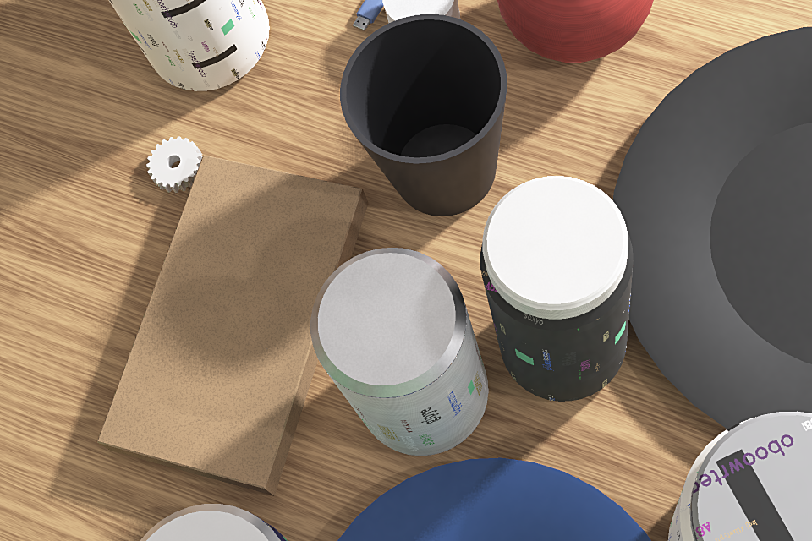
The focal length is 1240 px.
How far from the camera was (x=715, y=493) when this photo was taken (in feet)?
1.559

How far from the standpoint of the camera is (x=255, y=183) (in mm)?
658

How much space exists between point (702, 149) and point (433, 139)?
0.466 feet

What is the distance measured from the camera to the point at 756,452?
0.478m

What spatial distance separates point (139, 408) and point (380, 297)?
173mm

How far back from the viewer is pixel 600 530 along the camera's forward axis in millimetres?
577

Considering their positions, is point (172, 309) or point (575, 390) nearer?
point (575, 390)

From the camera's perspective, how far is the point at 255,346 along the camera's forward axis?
62.5 cm

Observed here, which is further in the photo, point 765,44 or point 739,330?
point 765,44

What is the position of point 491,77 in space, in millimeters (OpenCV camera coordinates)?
(41, -94, 603)

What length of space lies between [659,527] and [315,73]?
31.2 cm

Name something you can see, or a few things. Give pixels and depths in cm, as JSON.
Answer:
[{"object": "box", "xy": [233, 325], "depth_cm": 63.1}, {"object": "jar", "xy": [558, 286], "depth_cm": 48.6}]

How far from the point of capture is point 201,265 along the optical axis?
0.645 meters

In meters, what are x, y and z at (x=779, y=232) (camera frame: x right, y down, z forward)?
(0.189, -0.019, 0.624)

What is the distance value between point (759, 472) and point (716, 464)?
0.053ft

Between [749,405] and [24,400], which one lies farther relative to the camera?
[24,400]

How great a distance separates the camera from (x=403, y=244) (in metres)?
0.656

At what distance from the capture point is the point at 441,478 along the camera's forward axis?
594mm
